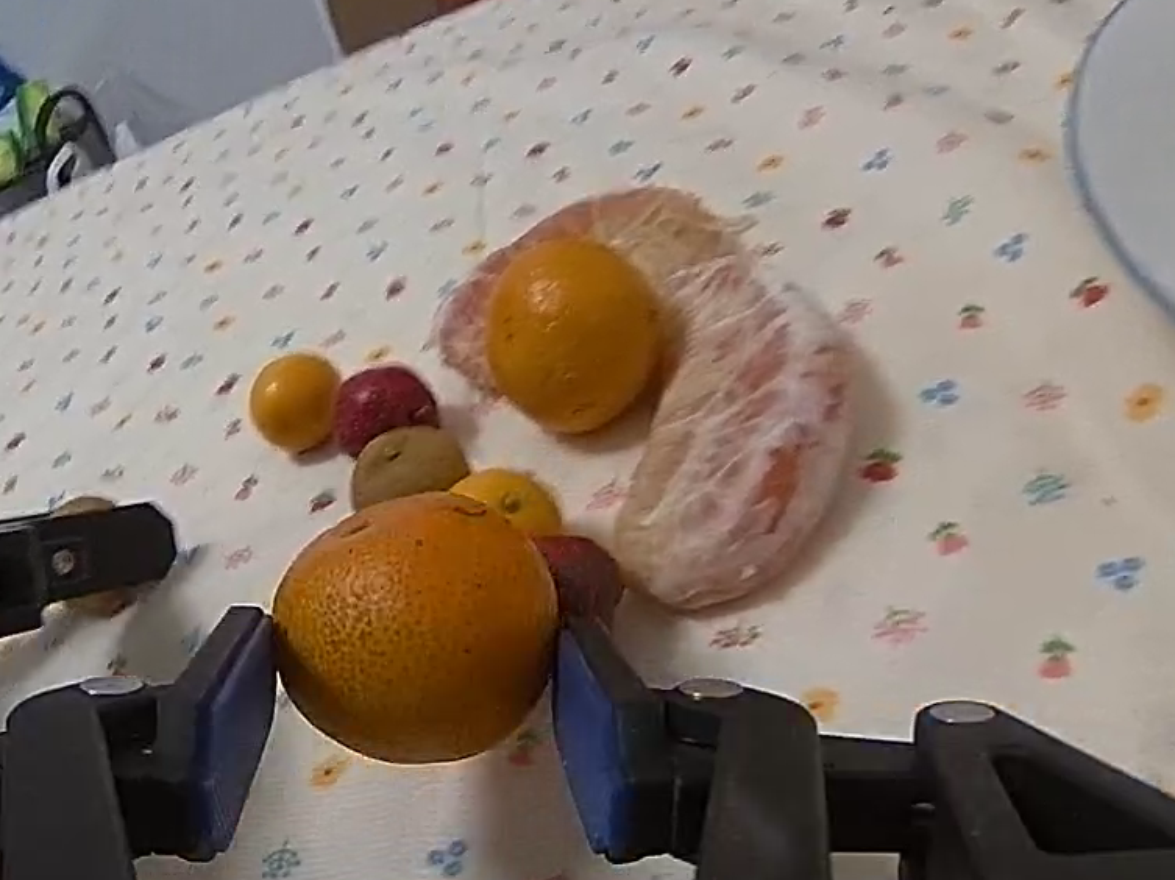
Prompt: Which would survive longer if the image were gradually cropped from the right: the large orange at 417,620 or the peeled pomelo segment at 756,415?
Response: The large orange.

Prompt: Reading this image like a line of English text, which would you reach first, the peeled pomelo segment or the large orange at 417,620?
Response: The large orange.

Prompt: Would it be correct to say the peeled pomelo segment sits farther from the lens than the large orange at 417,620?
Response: Yes.

